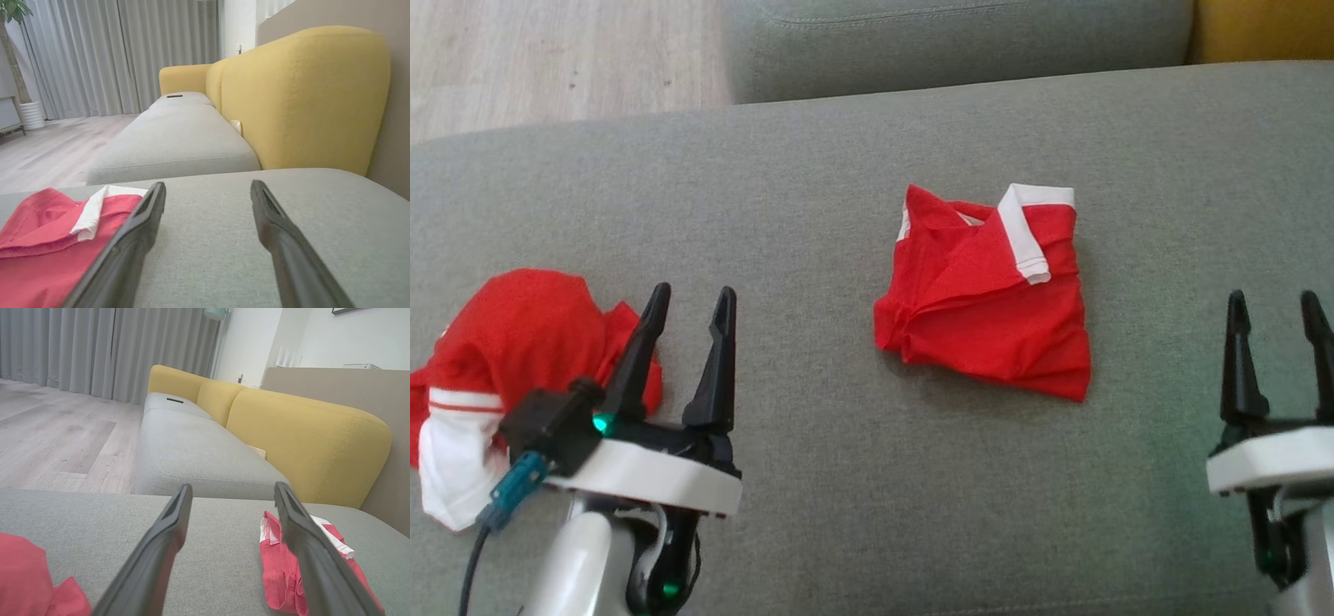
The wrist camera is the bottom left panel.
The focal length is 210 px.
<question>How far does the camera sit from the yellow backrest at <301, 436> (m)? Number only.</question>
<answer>0.87</answer>
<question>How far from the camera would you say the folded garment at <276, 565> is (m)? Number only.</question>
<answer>0.25</answer>
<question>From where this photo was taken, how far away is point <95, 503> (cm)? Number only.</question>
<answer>38</answer>
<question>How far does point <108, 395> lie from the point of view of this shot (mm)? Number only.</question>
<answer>3471</answer>
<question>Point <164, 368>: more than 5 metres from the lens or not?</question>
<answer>No.</answer>
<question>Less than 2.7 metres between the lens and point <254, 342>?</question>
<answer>Yes.</answer>
